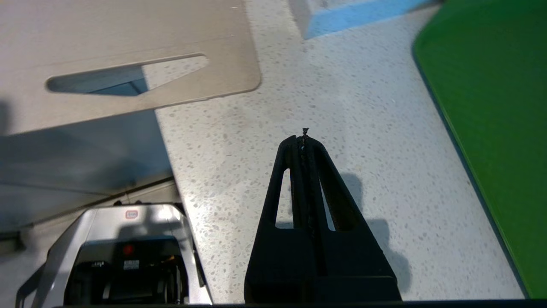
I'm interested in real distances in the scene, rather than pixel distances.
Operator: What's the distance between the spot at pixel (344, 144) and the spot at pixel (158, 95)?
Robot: Approx. 182 mm
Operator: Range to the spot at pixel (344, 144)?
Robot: Approx. 268 mm
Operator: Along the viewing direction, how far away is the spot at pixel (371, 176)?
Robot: Approx. 264 mm
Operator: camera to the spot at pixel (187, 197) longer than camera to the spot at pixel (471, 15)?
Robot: No
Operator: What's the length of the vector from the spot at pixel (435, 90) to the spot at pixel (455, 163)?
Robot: Approx. 77 mm
